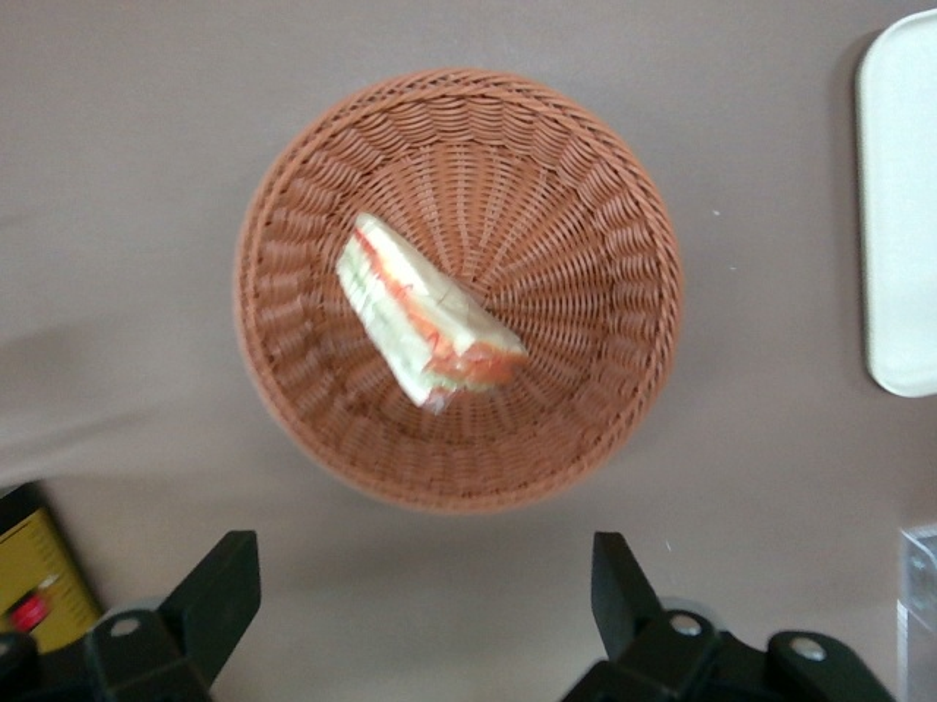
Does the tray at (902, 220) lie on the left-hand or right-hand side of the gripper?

right

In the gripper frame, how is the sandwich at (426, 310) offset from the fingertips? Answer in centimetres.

left: 1.3; up: 5.2; forward: 16.7

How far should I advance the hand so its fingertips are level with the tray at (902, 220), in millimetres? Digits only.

258

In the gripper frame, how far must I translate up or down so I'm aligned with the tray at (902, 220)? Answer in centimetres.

up: 11.0

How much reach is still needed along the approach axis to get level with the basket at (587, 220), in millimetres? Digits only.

255

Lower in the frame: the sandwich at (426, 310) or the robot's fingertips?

The robot's fingertips.

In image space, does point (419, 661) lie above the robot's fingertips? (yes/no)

No.

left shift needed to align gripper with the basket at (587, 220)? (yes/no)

No.

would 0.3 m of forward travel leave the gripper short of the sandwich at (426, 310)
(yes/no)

No.

